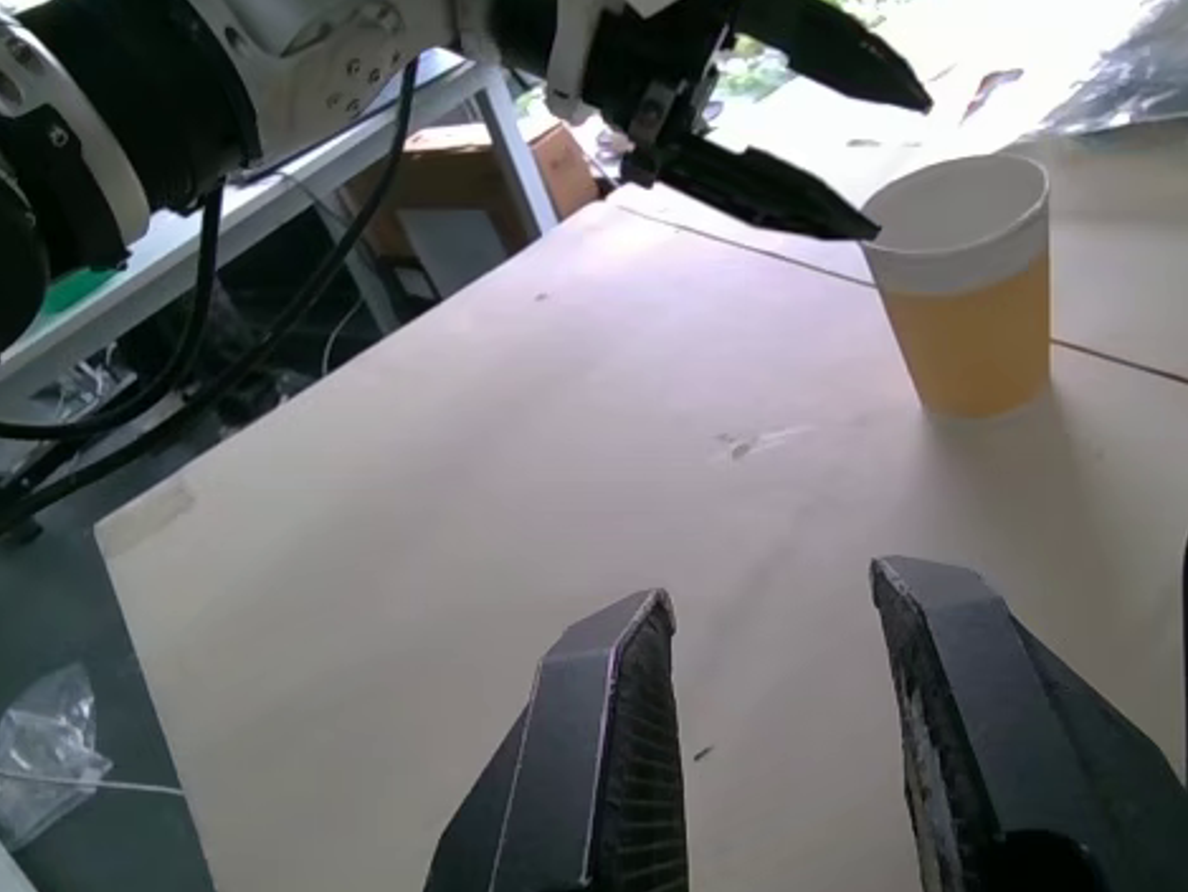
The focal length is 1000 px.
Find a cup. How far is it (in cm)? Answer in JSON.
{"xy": [961, 249], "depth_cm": 36.3}
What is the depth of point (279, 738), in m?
0.419
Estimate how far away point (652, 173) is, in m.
0.314
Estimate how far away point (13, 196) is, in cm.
24.3
